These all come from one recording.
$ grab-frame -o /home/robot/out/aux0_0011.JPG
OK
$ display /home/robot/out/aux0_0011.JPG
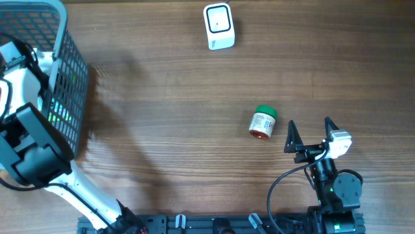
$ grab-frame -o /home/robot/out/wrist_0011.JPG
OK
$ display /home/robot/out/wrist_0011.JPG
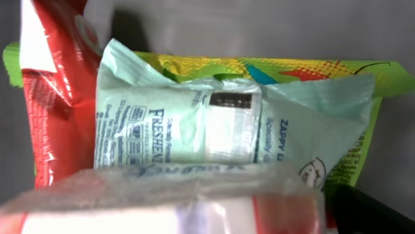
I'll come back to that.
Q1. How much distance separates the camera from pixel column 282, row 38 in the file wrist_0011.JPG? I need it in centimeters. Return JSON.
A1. {"estimate_cm": 9.5}

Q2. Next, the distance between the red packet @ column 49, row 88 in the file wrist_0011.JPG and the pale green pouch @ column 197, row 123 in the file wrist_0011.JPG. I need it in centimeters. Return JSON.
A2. {"estimate_cm": 5.2}

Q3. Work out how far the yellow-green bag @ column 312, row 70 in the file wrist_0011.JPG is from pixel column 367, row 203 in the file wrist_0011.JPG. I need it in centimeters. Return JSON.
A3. {"estimate_cm": 4.6}

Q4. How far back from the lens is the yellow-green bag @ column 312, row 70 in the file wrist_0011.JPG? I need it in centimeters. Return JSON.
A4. {"estimate_cm": 8.7}

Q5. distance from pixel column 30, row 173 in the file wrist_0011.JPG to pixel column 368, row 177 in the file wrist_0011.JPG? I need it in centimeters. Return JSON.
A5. {"estimate_cm": 15.9}

